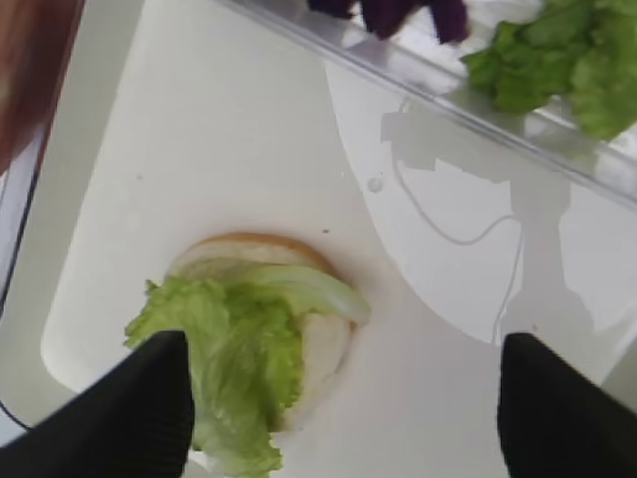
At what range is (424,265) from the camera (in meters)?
0.24

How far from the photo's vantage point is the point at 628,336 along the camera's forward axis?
9.06 inches

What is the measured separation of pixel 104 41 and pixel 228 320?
0.12 m

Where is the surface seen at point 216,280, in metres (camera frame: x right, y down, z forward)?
(-0.041, 0.017, 0.246)

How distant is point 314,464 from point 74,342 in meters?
0.13

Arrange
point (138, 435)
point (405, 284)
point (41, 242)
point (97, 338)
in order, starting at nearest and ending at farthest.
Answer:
point (138, 435) → point (405, 284) → point (41, 242) → point (97, 338)

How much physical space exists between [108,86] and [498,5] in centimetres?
15.8

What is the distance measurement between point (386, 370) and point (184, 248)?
105 mm

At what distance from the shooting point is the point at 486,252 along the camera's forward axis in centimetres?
23.5

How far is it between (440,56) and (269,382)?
0.15 metres

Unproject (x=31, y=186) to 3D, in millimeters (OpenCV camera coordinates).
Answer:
(-119, -22, 258)

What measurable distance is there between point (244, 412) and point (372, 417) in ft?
0.20

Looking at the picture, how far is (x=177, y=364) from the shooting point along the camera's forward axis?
0.363 feet

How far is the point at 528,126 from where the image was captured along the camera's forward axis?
0.21 meters

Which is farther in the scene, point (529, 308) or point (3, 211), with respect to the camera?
point (3, 211)

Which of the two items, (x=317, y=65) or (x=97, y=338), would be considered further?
(x=97, y=338)

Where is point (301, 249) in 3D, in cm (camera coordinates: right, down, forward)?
(-0.7, 0.4, 24.8)

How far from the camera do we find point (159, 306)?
0.24 m

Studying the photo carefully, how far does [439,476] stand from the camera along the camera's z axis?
0.28 metres

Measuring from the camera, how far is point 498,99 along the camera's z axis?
0.19 meters

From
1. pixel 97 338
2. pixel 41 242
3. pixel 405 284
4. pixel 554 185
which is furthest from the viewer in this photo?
pixel 97 338

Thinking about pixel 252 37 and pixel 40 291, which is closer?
pixel 252 37

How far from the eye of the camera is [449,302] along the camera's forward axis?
24.7cm
